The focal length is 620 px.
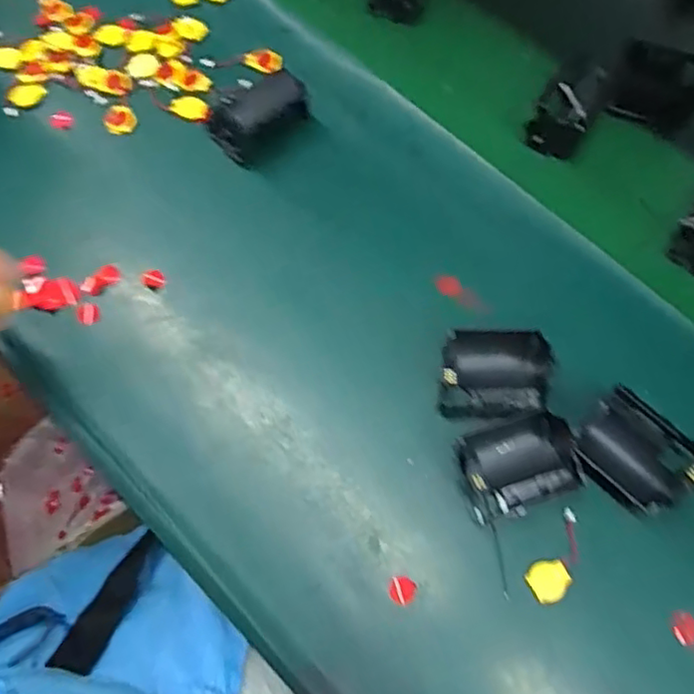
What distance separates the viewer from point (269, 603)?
0.366 meters

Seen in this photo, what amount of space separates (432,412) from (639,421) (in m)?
0.133

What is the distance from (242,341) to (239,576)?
0.530 feet

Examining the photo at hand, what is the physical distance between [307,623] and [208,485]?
0.348 ft

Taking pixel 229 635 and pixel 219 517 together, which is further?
pixel 229 635

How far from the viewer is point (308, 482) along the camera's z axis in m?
0.400

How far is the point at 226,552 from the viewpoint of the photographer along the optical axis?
37.8cm

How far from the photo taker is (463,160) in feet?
1.559

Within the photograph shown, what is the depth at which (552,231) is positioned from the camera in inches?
17.78

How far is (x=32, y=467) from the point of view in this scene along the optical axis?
1056mm

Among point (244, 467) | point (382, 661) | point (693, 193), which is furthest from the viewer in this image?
point (693, 193)

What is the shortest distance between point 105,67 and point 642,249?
1.493 ft

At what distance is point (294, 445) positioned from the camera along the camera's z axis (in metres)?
0.412

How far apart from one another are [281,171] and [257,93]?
58mm

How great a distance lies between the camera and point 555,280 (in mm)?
443

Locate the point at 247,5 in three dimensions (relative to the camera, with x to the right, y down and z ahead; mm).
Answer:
(-86, -296, 548)

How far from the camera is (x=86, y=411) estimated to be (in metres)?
0.418

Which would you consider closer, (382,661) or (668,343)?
(382,661)

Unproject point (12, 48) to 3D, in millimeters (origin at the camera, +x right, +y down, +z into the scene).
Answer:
(-278, -248, 531)

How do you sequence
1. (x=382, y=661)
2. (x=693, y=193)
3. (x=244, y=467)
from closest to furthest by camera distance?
(x=382, y=661)
(x=244, y=467)
(x=693, y=193)

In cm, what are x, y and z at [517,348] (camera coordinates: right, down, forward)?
(11.4, 0.1, 40.8)

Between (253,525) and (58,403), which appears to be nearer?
(253,525)

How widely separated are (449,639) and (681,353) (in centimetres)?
25.2
